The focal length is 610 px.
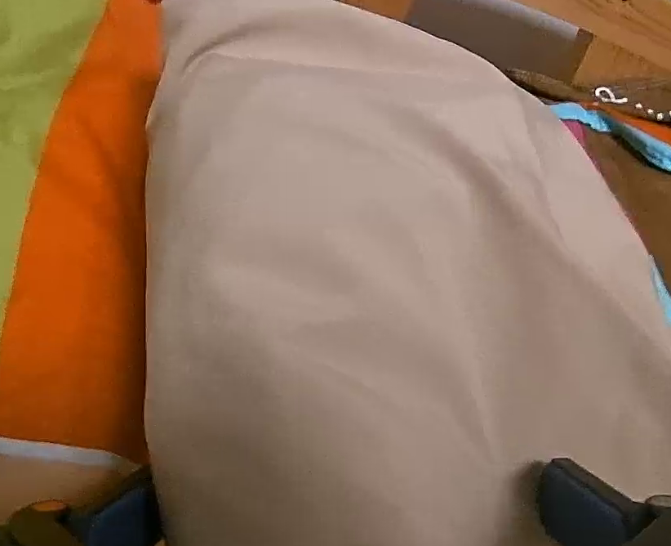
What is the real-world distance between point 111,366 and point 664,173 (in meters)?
0.378

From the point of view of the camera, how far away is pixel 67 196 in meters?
0.228

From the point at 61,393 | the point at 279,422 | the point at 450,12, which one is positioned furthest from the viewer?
the point at 450,12

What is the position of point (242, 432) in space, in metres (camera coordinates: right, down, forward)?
(-0.020, 0.034, 0.125)

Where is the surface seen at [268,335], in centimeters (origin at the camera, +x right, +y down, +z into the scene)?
(-1.5, 1.4, 13.2)

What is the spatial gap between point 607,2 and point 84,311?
40.2 cm

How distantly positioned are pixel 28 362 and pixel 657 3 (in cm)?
47.1

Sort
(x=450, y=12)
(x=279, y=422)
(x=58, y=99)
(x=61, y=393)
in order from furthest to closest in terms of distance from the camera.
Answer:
(x=450, y=12), (x=58, y=99), (x=61, y=393), (x=279, y=422)

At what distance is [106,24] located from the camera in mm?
258

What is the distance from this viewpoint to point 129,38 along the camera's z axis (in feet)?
0.874

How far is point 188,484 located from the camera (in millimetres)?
125

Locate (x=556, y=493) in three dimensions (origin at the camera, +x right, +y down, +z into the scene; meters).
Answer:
(0.049, 0.049, 0.124)

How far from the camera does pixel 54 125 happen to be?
234 millimetres

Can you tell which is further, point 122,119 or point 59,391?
point 122,119

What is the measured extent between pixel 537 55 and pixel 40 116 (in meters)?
0.349

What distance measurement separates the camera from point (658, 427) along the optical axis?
155 millimetres

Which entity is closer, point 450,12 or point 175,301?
point 175,301

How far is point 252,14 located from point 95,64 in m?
0.094

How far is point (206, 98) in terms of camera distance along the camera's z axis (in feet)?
0.562

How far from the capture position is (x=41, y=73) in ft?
0.762

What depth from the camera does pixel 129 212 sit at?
244 millimetres

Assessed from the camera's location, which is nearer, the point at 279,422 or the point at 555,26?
the point at 279,422

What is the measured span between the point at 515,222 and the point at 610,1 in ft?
1.063
